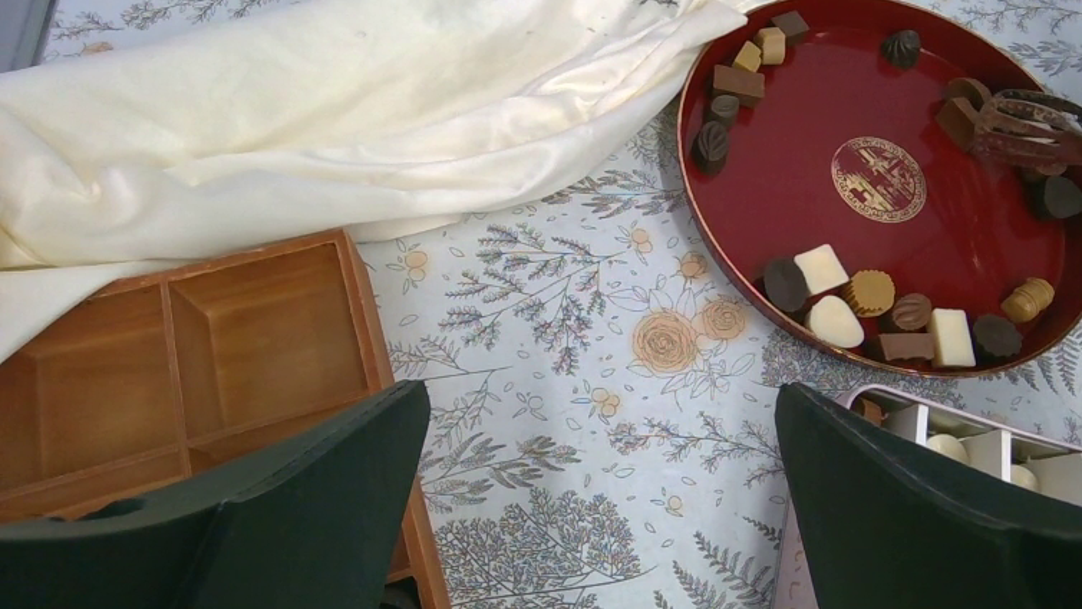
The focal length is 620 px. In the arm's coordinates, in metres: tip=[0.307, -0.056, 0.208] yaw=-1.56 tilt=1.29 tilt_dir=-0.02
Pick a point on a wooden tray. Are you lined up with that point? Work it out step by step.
Wooden tray: at (217, 351)
Where the gripper would land if lowered straight down: (564, 496)
Error right in the image ≈ -0.191 m
Error up in the image ≈ 0.071 m
Image right, in the arm's axes = (cos(yaw), sin(yaw)) = (cos(-1.56), sin(-1.56)) = (0.011, -1.000)
Image up, in the arm's axes = (-sin(yaw), cos(yaw)) = (1.000, 0.011)
Move = error right × image right + error up × image up = -0.191 × (0.011, -1.000) + 0.071 × (1.000, 0.011) = (0.069, 0.192) m
New position = tip + move = (0.307, -0.056) + (0.069, 0.192) = (0.376, 0.136) m
Length of the move = √(0.069² + 0.192²) = 0.204 m
Lined up (within 0.02 m)? 0.204 ≥ 0.02, so no
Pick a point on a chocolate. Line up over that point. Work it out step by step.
Chocolate: at (712, 145)
Where the gripper would land if lowered straight down: (564, 496)
Error right in the image ≈ 0.088 m
Error up in the image ≈ 0.222 m
Image right, in the arm's axes = (cos(yaw), sin(yaw)) = (cos(-1.56), sin(-1.56)) = (0.011, -1.000)
Image up, in the arm's axes = (-sin(yaw), cos(yaw)) = (1.000, 0.011)
Move = error right × image right + error up × image up = 0.088 × (0.011, -1.000) + 0.222 × (1.000, 0.011) = (0.223, -0.086) m
New position = tip + move = (0.307, -0.056) + (0.223, -0.086) = (0.530, -0.142) m
Length of the move = √(0.223² + (-0.086)²) = 0.239 m
Lined up already (within 0.02 m)? 0.239 ≥ 0.02, so no
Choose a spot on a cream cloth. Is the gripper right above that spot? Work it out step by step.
Cream cloth: at (391, 107)
Where the gripper would land if lowered straight down: (564, 496)
Error right in the image ≈ -0.115 m
Error up in the image ≈ 0.220 m
Image right, in the arm's axes = (cos(yaw), sin(yaw)) = (cos(-1.56), sin(-1.56)) = (0.011, -1.000)
Image up, in the arm's axes = (-sin(yaw), cos(yaw)) = (1.000, 0.011)
Move = error right × image right + error up × image up = -0.115 × (0.011, -1.000) + 0.220 × (1.000, 0.011) = (0.219, 0.117) m
New position = tip + move = (0.307, -0.056) + (0.219, 0.117) = (0.526, 0.061) m
Length of the move = √(0.219² + 0.117²) = 0.248 m
Lined up (within 0.02 m)? 0.248 ≥ 0.02, so no
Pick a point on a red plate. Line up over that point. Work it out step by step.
Red plate: at (843, 114)
Where the gripper would land if lowered straight down: (564, 496)
Error right in the image ≈ 0.193 m
Error up in the image ≈ 0.271 m
Image right, in the arm's axes = (cos(yaw), sin(yaw)) = (cos(-1.56), sin(-1.56)) = (0.011, -1.000)
Image up, in the arm's axes = (-sin(yaw), cos(yaw)) = (1.000, 0.011)
Move = error right × image right + error up × image up = 0.193 × (0.011, -1.000) + 0.271 × (1.000, 0.011) = (0.273, -0.190) m
New position = tip + move = (0.307, -0.056) + (0.273, -0.190) = (0.580, -0.246) m
Length of the move = √(0.273² + (-0.190)²) = 0.333 m
Lined up already (within 0.02 m)? 0.333 ≥ 0.02, so no
